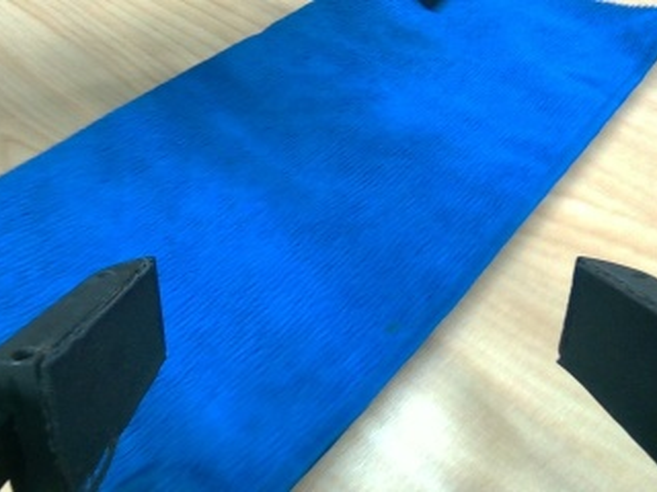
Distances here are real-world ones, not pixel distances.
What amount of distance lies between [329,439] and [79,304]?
2.77 inches

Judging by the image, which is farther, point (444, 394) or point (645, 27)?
point (645, 27)

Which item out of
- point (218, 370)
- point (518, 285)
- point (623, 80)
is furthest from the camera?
point (623, 80)

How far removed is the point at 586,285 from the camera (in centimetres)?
8.6

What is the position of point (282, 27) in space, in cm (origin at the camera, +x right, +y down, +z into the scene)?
(-2.2, -10.6, 21.6)

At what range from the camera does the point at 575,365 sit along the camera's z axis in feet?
0.296

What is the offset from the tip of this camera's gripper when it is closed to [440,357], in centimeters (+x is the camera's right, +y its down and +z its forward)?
(2.5, 2.6, 1.8)

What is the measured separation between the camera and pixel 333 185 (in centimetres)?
15.6

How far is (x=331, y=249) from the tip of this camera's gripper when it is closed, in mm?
31

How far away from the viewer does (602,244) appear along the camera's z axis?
15.3 centimetres

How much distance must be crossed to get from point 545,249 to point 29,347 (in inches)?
5.83

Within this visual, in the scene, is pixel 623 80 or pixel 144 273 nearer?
pixel 144 273

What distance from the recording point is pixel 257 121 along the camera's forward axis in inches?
6.99

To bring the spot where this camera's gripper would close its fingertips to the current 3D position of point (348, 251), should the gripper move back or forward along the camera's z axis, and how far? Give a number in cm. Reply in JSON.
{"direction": "forward", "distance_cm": 2.9}

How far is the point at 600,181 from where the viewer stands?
170 millimetres

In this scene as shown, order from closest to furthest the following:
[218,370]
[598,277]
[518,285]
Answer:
1. [598,277]
2. [218,370]
3. [518,285]

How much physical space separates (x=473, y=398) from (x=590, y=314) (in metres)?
0.050

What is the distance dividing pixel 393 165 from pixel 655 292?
9.9 cm

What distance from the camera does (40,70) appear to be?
0.214 metres

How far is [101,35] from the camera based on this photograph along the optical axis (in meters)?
0.231

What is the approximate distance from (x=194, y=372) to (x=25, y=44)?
0.213 meters

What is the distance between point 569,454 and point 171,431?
0.103 metres

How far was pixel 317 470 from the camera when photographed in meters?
0.114

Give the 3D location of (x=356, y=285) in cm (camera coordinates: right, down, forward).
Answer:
(0.8, 1.2, 13.6)

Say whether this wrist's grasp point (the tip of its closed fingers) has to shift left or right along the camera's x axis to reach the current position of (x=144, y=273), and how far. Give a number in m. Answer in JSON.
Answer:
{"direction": "left", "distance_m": 0.042}

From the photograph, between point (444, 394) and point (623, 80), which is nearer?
point (444, 394)

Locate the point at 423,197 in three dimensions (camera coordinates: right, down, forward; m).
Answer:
(0.033, -0.016, 0.153)
